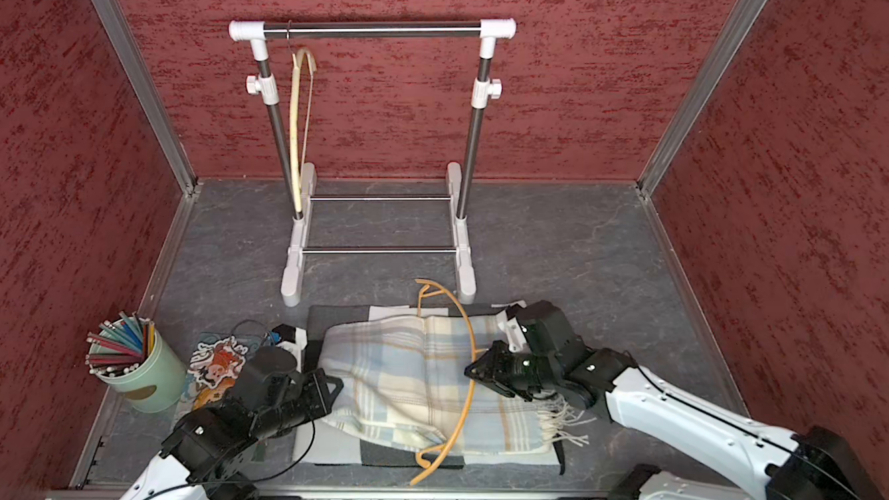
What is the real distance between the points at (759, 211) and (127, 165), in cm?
124.3
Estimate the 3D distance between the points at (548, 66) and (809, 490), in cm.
82.6
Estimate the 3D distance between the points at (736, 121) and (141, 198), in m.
1.248
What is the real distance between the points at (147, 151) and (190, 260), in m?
0.264
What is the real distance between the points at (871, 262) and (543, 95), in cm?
62.5
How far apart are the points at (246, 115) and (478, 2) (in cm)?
56.9
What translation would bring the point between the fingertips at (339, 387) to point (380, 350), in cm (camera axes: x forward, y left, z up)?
8.5, -6.4, 3.8
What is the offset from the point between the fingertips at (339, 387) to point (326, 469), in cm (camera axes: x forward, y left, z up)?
1.5, 2.4, -14.2
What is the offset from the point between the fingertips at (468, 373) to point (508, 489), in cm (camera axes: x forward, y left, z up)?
-3.8, -6.0, -18.0
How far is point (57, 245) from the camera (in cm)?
79.7
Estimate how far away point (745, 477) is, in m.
0.463
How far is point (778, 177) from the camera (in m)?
0.851
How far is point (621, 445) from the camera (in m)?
0.837
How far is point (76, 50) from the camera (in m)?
0.836
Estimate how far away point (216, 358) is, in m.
0.924
